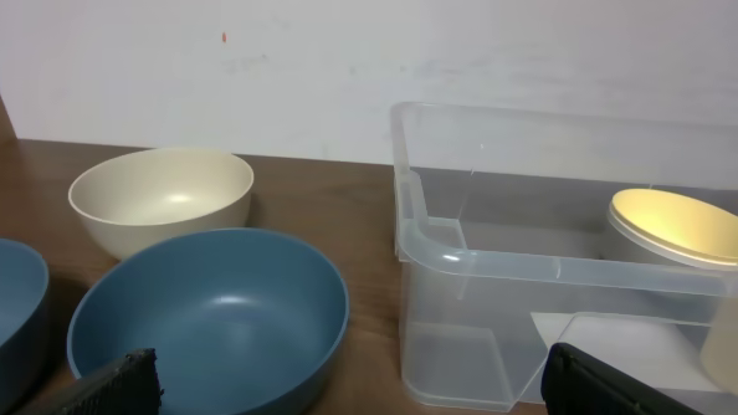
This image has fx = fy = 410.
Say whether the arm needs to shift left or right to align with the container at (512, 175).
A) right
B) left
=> A) right
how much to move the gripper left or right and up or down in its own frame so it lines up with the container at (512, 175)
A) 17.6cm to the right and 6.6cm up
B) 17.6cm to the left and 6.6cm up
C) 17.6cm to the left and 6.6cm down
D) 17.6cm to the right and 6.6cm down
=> D) 17.6cm to the right and 6.6cm down
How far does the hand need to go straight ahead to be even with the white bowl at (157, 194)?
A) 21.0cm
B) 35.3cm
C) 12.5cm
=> B) 35.3cm
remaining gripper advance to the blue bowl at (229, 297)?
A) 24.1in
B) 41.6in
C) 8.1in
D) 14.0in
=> C) 8.1in
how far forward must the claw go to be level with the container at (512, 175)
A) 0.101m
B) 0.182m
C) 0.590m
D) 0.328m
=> D) 0.328m
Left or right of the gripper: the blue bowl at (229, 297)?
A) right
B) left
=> B) left
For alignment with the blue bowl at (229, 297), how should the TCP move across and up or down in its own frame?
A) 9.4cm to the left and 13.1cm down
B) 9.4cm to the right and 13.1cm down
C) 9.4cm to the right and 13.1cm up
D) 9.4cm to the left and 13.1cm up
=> A) 9.4cm to the left and 13.1cm down
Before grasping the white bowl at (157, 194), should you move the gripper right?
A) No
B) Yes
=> A) No
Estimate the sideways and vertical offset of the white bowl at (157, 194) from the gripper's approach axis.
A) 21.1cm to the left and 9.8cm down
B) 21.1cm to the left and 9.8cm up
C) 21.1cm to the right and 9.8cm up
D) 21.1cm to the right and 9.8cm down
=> A) 21.1cm to the left and 9.8cm down
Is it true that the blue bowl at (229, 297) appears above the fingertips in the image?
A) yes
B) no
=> A) yes
